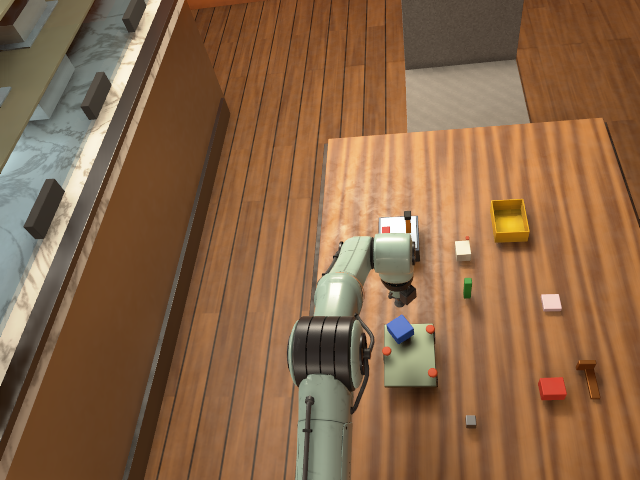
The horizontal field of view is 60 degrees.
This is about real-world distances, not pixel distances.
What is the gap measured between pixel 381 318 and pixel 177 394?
1.147 metres

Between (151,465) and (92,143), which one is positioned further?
(151,465)

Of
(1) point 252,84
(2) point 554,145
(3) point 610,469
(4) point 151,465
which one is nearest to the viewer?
(3) point 610,469

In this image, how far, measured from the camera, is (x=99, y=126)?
1901mm

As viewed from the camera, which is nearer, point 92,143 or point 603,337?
point 603,337

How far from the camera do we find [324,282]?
86.0 centimetres

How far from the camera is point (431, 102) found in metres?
2.158

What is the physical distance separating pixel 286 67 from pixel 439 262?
222.5 centimetres

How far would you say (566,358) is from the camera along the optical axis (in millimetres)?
1293

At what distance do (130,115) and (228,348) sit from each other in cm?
100.4

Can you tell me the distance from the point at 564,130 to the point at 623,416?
88.6 cm

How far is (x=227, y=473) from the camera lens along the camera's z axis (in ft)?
6.565

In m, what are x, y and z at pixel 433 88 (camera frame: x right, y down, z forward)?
(0.452, -0.603, 2.204)

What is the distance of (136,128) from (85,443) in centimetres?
105.1

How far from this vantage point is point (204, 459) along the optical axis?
80.50 inches

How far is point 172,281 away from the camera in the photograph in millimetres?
2391

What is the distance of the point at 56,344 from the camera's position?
63.65 inches

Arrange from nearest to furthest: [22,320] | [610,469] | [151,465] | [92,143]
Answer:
[610,469] → [22,320] → [92,143] → [151,465]

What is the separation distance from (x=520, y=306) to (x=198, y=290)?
1.529 m

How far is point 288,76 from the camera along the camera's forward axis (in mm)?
3305

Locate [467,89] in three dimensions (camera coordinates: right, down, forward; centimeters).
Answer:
(57.7, -58.9, 216.7)

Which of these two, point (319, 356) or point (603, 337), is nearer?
point (319, 356)

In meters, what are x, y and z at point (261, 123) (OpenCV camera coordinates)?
(-0.327, -0.651, 3.096)
